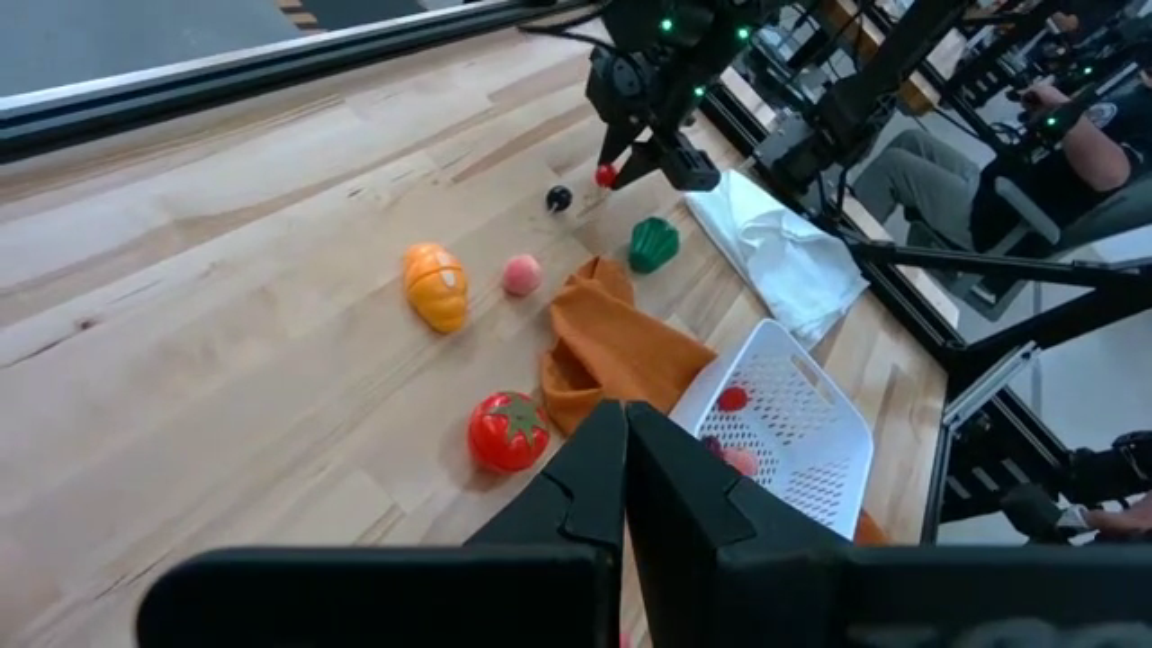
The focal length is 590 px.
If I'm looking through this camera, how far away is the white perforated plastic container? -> 0.541 m
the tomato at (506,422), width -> 0.050 m
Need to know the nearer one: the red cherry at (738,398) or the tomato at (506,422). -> The tomato
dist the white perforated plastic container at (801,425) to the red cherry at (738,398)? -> 0.065 m
